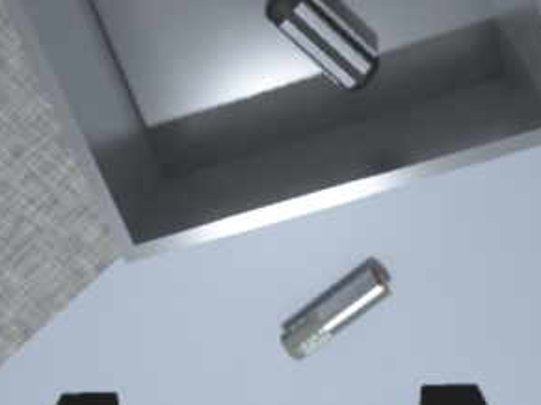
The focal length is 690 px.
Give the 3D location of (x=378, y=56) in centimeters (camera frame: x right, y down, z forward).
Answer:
(5.0, -6.8, 32.6)

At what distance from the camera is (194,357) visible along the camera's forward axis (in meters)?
0.41

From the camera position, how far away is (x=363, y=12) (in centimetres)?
31.8

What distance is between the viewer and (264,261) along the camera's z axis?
1.237 feet

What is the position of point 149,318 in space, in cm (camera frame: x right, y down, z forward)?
(-6.9, 6.7, 39.5)

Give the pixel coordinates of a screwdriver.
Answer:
(305, 21)

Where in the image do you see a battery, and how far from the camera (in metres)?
(335, 314), 0.369 metres

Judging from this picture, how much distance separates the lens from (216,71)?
1.089 ft

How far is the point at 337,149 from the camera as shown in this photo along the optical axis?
12.35 inches

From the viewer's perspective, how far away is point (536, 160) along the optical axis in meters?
0.35

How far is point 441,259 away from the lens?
0.37 metres

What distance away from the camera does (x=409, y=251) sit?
1.220 ft
